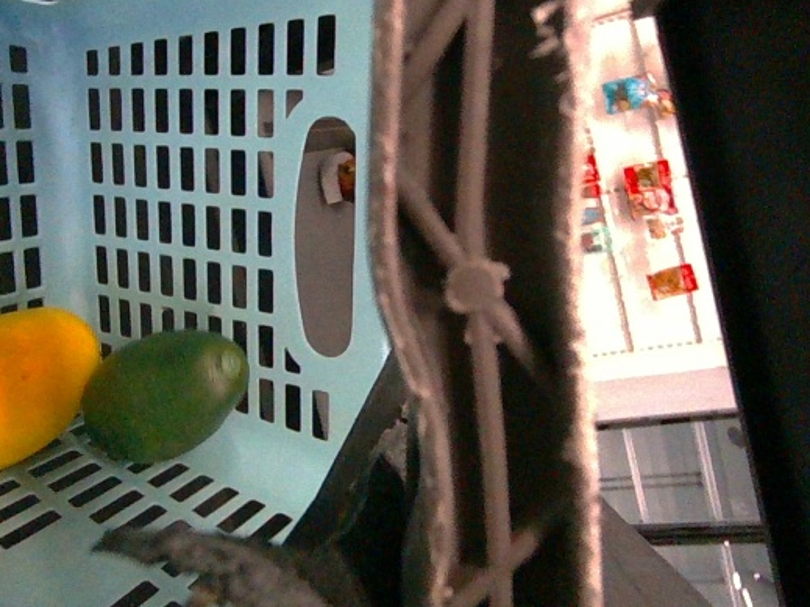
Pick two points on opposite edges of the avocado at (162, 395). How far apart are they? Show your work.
Actual size ≈ 8.4 cm
Opposite edges: (85, 422), (249, 367)
Size in pixels = √((249 − 85)² + (422 − 367)²) = 173 px
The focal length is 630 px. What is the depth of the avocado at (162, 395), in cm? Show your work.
Depth = focal length × actual size ÷ size in pixels = 630 × 8.4 ÷ 173 = 30.6 cm
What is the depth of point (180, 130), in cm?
30.1
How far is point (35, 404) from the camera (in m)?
0.283
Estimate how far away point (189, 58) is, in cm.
28.6
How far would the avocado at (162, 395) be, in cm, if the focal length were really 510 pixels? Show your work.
Depth = focal length × actual size ÷ size in pixels = 510 × 8.4 ÷ 173 = 24.8 cm
